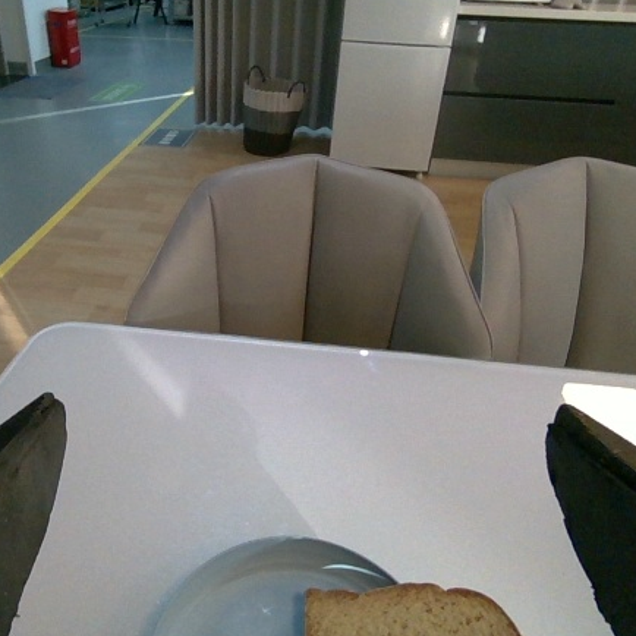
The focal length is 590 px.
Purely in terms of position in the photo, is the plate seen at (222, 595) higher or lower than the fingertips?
lower
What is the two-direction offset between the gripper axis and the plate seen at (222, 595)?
left by 2.9 cm / down by 33.4 cm
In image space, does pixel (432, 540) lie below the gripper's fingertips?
yes
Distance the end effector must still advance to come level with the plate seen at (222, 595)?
roughly 18.1 cm
